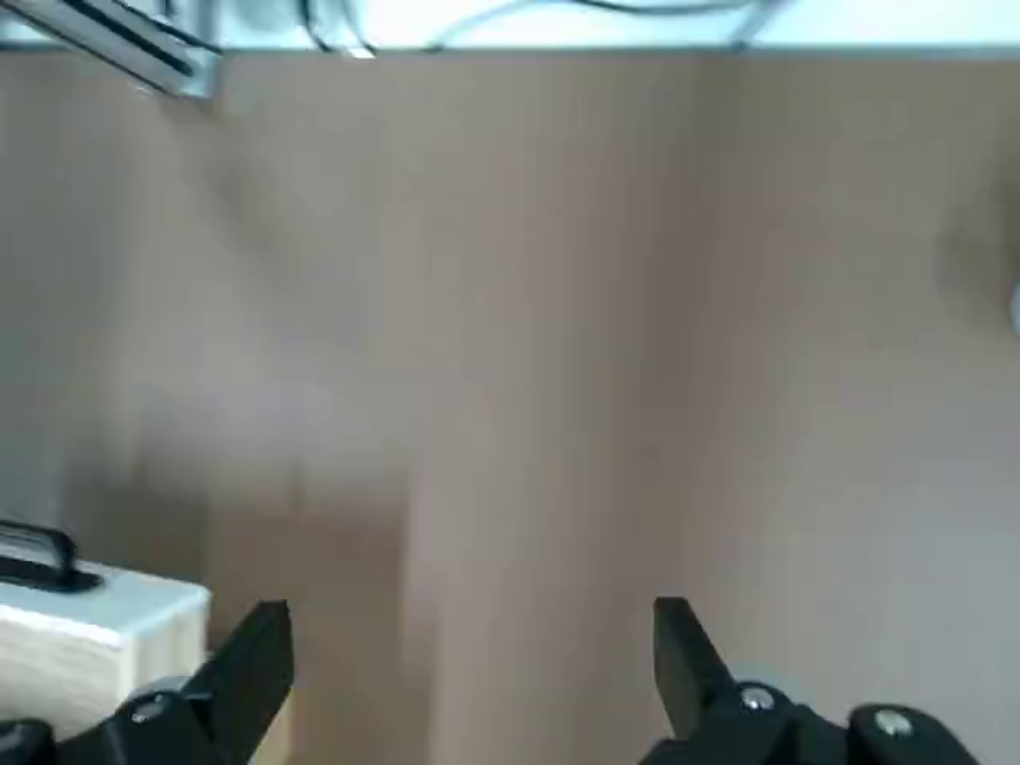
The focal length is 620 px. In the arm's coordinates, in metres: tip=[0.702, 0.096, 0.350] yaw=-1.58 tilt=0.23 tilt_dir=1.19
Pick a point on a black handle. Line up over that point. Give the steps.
Black handle: at (58, 577)
Where the gripper would land: (597, 439)
Error right in the picture ≈ -0.356 m
Error up in the picture ≈ -0.082 m
Picture right, in the arm's axes = (cos(yaw), sin(yaw)) = (cos(-1.58), sin(-1.58)) = (-0.009, -1.000)
Picture up, in the arm's axes = (-sin(yaw), cos(yaw)) = (1.000, -0.009)
Move = error right * picture right + error up * picture up = -0.356 * (-0.009, -1.000) + (-0.082) * (1.000, -0.009) = (-0.079, 0.357) m
New position = tip + move = (0.702, 0.096) + (-0.079, 0.357) = (0.623, 0.453) m
Distance to move = sqrt((-0.079)^2 + 0.357^2) = 0.366 m
Lined up before moving (within 0.02 m)? 0.366 >= 0.02, so no
